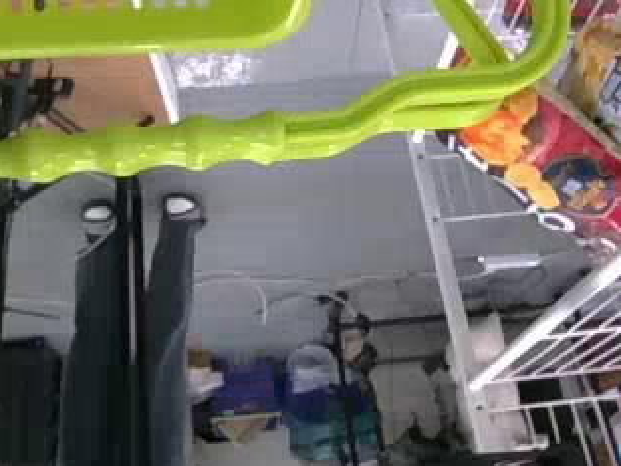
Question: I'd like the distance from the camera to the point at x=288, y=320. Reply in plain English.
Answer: The camera sees the point at x=288, y=320 at a depth of 3.53 m.

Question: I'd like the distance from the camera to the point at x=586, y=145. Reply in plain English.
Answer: The camera sees the point at x=586, y=145 at a depth of 0.69 m.

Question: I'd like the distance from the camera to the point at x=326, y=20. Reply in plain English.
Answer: The camera sees the point at x=326, y=20 at a depth of 1.76 m.

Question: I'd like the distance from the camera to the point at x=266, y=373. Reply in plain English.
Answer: The camera sees the point at x=266, y=373 at a depth of 4.11 m.

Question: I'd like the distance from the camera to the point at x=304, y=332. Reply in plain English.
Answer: The camera sees the point at x=304, y=332 at a depth of 3.71 m.

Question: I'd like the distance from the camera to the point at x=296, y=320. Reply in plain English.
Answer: The camera sees the point at x=296, y=320 at a depth of 3.54 m.

